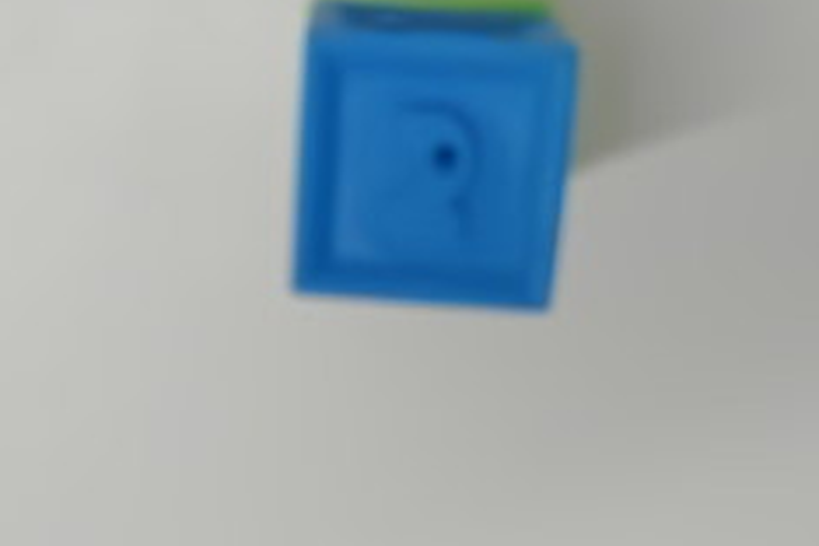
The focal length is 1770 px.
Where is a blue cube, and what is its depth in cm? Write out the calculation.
Location: (439, 117)
Endpoints: (303, 145), (569, 164)
Size in the image = √((569 - 303)² + (164 - 145)²) = 267 px
Physical size ≈ 5.3 cm
Distance = focal length × physical size / size in the image = 1770 × 5.3 / 267 = 35.1 cm
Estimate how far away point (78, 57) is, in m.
0.451
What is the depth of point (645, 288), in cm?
46.6
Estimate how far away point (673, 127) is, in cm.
45.4
